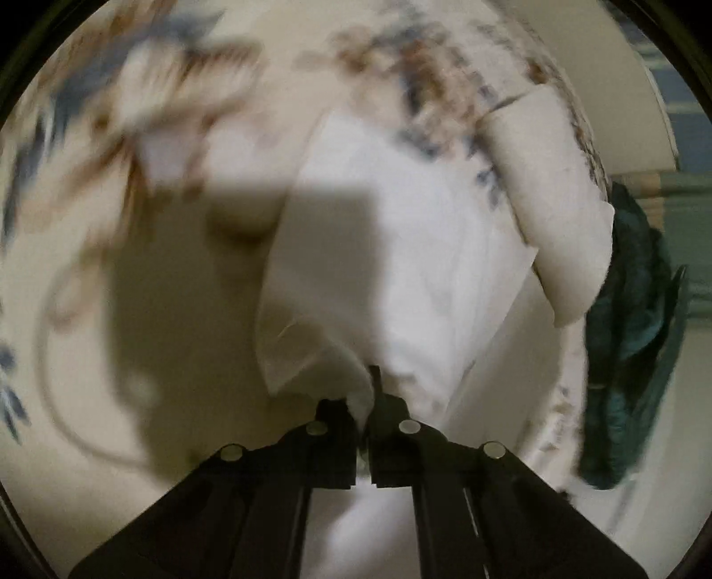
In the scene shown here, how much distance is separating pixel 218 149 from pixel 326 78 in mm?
75

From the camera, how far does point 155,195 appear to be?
8.4 cm

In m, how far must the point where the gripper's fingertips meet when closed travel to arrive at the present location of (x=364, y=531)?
0.125

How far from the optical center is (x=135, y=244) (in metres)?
0.082

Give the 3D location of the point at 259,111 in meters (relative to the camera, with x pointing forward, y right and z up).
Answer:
(0.100, -0.046, 0.090)

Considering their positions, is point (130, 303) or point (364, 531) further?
point (364, 531)

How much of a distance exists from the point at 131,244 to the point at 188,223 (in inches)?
1.07

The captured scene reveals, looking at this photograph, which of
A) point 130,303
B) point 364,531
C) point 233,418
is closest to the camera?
point 130,303

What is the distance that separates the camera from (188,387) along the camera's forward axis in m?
0.096

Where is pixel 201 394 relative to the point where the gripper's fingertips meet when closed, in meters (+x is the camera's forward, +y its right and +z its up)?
(-0.032, -0.066, -0.005)

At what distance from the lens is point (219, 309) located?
0.339 ft

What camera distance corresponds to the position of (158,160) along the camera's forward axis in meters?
0.081

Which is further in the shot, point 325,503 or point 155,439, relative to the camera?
point 325,503

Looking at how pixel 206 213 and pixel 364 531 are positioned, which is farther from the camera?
pixel 364 531

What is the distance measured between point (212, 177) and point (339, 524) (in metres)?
0.201

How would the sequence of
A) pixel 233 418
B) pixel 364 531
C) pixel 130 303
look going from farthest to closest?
pixel 364 531
pixel 233 418
pixel 130 303

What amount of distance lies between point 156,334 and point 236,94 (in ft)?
0.374

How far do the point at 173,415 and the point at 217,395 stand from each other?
0.92 inches

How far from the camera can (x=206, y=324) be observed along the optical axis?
10.1 centimetres

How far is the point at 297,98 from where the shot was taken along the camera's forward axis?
10.8cm

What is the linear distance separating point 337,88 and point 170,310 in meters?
0.142

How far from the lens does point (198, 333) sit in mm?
99

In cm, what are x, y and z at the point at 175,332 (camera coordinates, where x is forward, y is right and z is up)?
(9.4, -7.4, -1.3)

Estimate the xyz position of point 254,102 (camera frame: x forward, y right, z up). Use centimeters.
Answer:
(9.8, -4.9, 9.5)

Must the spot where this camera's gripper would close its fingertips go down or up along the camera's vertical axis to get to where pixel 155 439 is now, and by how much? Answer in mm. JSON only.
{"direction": "down", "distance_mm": 26}

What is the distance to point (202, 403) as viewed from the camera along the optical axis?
9.8cm
